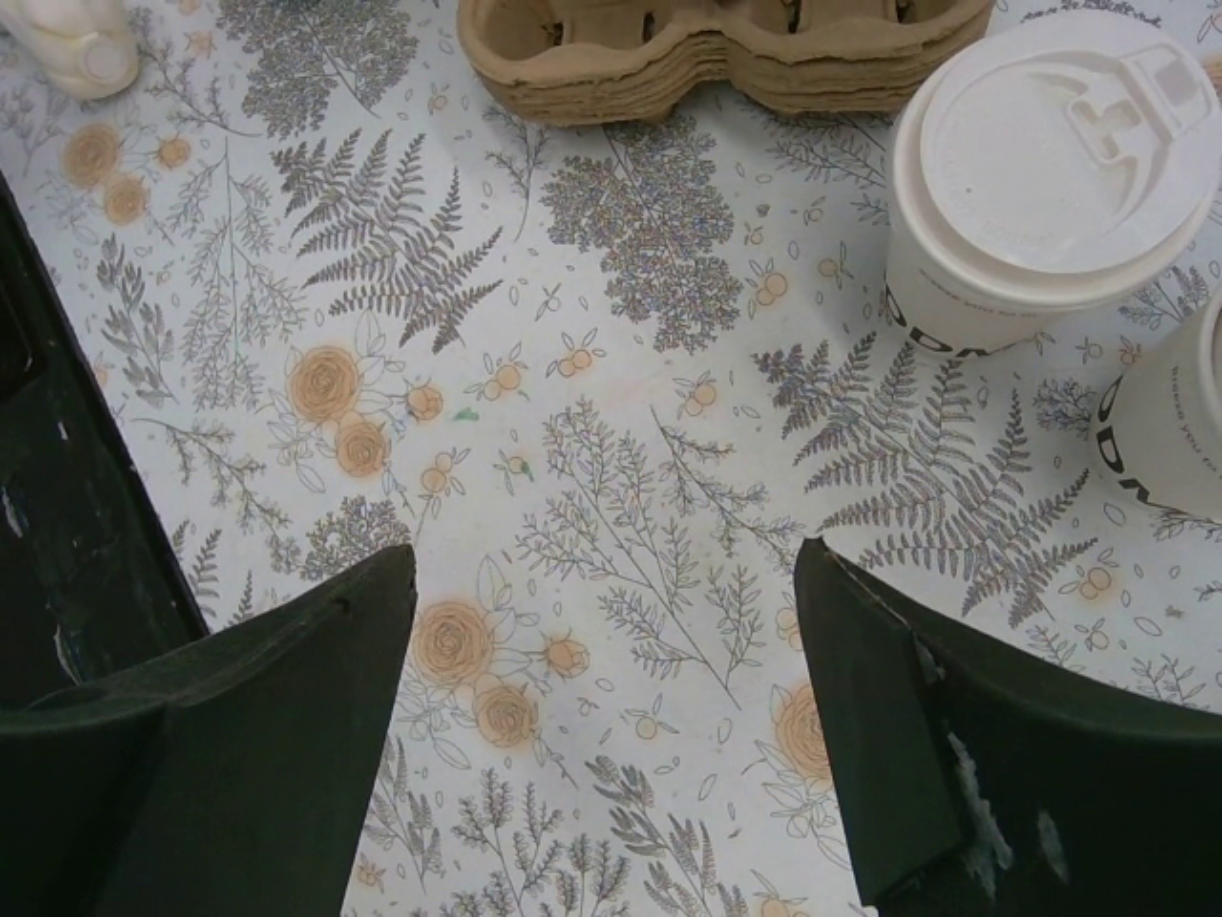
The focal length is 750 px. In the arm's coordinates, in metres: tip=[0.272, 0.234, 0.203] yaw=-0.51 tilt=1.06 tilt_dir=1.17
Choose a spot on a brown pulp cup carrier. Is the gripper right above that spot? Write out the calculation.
Brown pulp cup carrier: at (562, 62)
Going straight down, the gripper lands at: (691, 586)
Error right in the picture: about -0.041 m
Error up in the picture: about 0.209 m
Picture right, in the arm's axes = (cos(yaw), sin(yaw)) = (cos(-0.51), sin(-0.51)) = (0.873, -0.488)
Picture up, in the arm's axes = (-sin(yaw), cos(yaw)) = (0.488, 0.873)
Move = error right * picture right + error up * picture up = -0.041 * (0.873, -0.488) + 0.209 * (0.488, 0.873) = (0.066, 0.202) m
Target = tip + move = (0.272, 0.234) + (0.066, 0.202) = (0.338, 0.436) m
Length of the move = sqrt(0.066^2 + 0.202^2) = 0.213 m
Lined up (within 0.02 m)? 0.213 >= 0.02, so no
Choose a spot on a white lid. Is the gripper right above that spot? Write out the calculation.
White lid: at (1072, 132)
Going straight down, the gripper lands at: (691, 586)
Error right in the picture: about 0.124 m
Error up in the picture: about 0.125 m
Picture right, in the arm's axes = (cos(yaw), sin(yaw)) = (cos(-0.51), sin(-0.51)) = (0.873, -0.488)
Picture up, in the arm's axes = (-sin(yaw), cos(yaw)) = (0.488, 0.873)
Move = error right * picture right + error up * picture up = 0.124 * (0.873, -0.488) + 0.125 * (0.488, 0.873) = (0.169, 0.049) m
Target = tip + move = (0.272, 0.234) + (0.169, 0.049) = (0.441, 0.283) m
Length of the move = sqrt(0.169^2 + 0.049^2) = 0.176 m
Lined up (within 0.02 m)? 0.176 >= 0.02, so no
